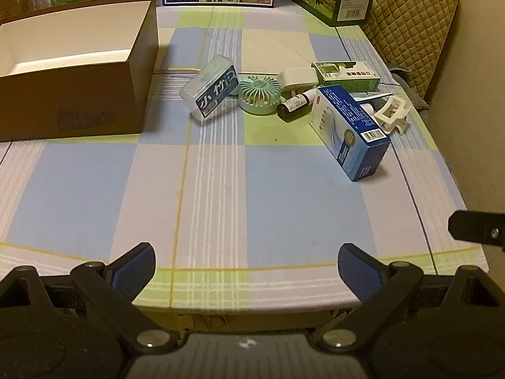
- Tell me if the small fan is wider than 5 cm.
[A] Yes
[B] No
- A
- For the small fan and the cardboard box @ (67, 70), whose distance to the camera is larger?
[A] the small fan
[B] the cardboard box
- A
- The small bottle @ (291, 109) — depth?
[A] 45 cm
[B] 23 cm
- A
- From this vantage point, how far off is the carton @ (345, 128)?
[A] 62 cm
[B] 38 cm
[C] 101 cm
[D] 23 cm
- B
